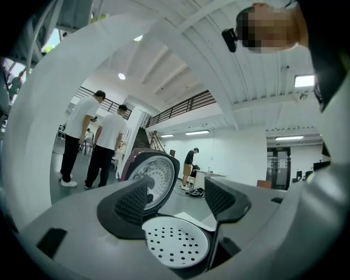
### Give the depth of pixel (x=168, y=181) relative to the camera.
36.3 centimeters

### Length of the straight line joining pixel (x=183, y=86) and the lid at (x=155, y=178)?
659.0 centimeters

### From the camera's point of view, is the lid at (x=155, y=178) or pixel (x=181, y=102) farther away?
pixel (x=181, y=102)

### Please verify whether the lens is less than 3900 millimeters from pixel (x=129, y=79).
no

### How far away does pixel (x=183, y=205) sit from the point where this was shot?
156.2 centimeters

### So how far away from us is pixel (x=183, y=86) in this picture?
542.1 centimeters

